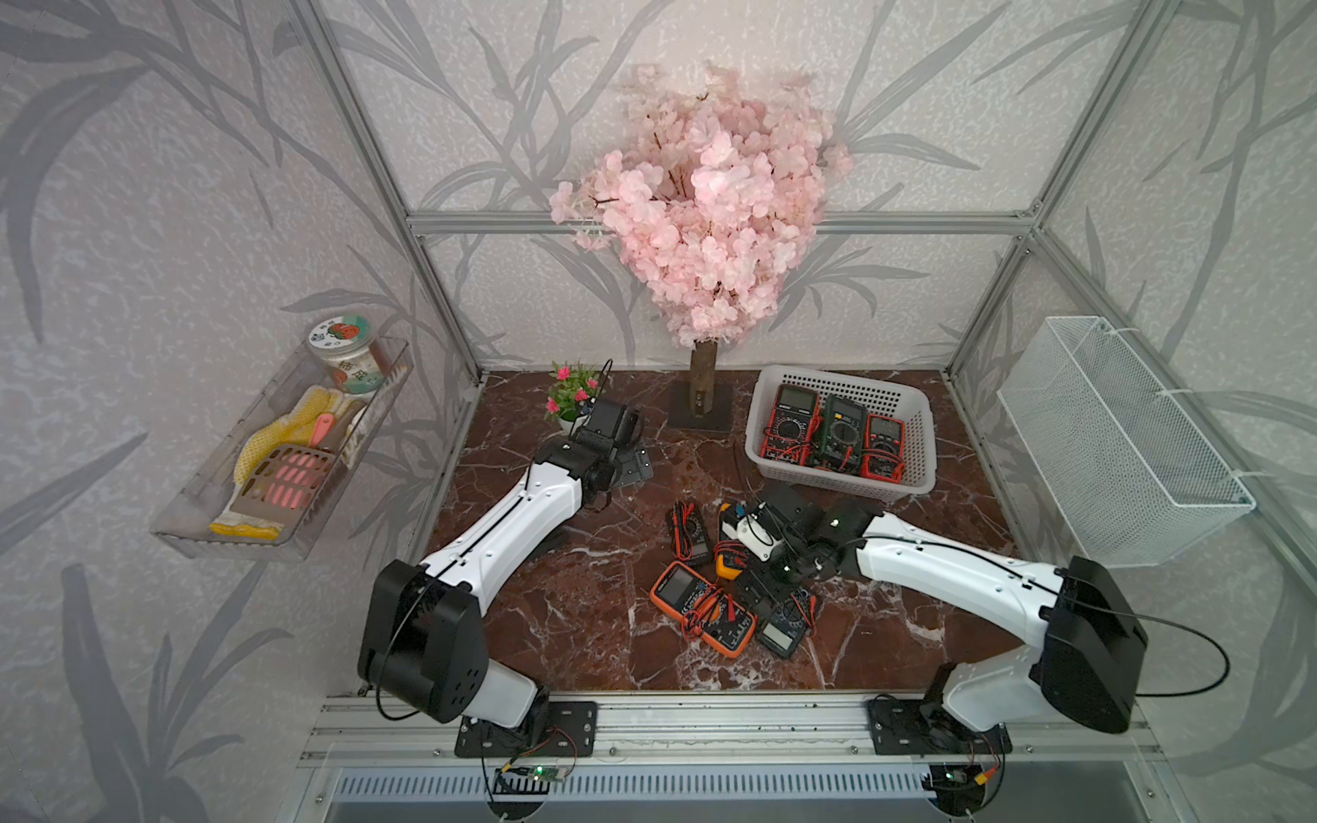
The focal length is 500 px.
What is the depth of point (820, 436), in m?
1.036
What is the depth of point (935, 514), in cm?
98.6
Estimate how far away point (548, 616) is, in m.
0.862
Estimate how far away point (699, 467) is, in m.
1.057
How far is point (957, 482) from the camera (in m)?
1.033
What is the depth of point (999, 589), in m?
0.466
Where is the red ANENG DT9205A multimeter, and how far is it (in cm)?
(791, 433), 100.3 cm
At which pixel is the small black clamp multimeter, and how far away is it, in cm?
(689, 539), 90.6 cm
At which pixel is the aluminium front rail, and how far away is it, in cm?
(657, 723), 76.6 cm
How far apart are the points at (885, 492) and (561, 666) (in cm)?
64.3
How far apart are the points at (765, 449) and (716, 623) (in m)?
0.340
